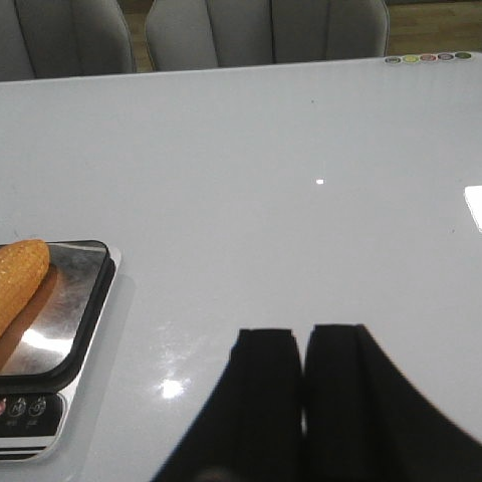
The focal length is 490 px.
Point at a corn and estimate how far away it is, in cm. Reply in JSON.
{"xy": [9, 276], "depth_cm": 38.4}
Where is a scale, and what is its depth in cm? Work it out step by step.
Position in the image: (25, 384)
Endpoints: (0, 338), (84, 367)
Apparent size = sqrt((84 - 0)**2 + (367 - 338)**2) = 89 px
Physical size ~ 6.9 cm
Distance = focal length * physical size / apparent size = 490 * 6.9 / 89 = 38.0 cm
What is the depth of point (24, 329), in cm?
38.7
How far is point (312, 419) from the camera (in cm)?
8.8
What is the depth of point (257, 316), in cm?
42.9
